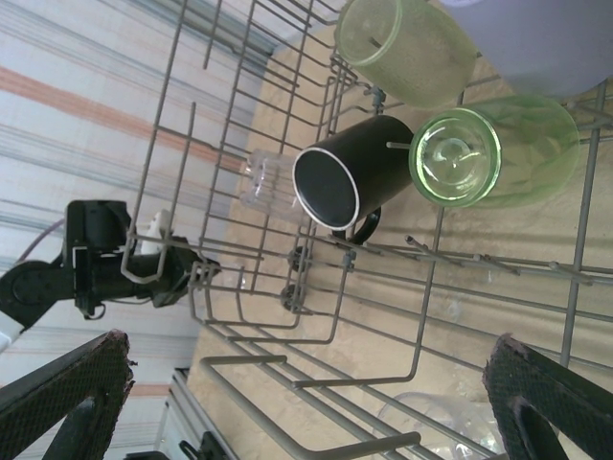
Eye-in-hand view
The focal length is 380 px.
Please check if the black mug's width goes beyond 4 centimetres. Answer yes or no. yes
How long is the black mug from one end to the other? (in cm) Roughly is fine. It measures roughly 12 centimetres.
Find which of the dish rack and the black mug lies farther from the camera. The dish rack is farther.
